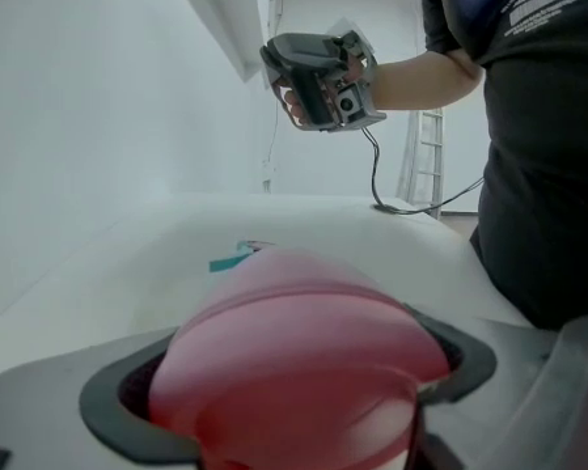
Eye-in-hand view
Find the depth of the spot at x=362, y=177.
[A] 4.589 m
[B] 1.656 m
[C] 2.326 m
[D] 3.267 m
[C]
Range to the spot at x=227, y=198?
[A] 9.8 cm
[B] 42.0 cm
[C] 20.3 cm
[B]
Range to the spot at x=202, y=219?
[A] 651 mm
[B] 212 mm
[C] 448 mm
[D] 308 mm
[D]
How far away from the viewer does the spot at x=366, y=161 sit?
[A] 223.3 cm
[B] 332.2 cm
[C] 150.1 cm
[A]
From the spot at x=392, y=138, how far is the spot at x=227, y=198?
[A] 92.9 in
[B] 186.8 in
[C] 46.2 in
[A]
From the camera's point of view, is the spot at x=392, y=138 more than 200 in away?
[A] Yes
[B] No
[B]
